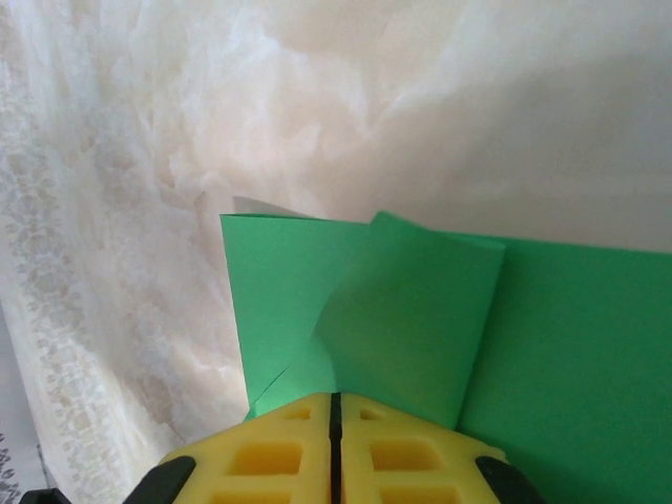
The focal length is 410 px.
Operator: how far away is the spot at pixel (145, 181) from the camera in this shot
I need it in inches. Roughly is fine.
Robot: Around 6 inches.
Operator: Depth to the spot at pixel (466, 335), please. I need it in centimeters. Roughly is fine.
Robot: Around 7 centimeters.
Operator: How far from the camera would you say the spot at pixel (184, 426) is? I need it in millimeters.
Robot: Around 170 millimeters.
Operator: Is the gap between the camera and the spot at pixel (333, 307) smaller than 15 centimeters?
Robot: Yes.
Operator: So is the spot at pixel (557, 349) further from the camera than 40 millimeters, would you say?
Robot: Yes.
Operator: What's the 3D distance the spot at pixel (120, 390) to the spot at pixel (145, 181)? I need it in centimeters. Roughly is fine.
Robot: Around 14 centimeters.
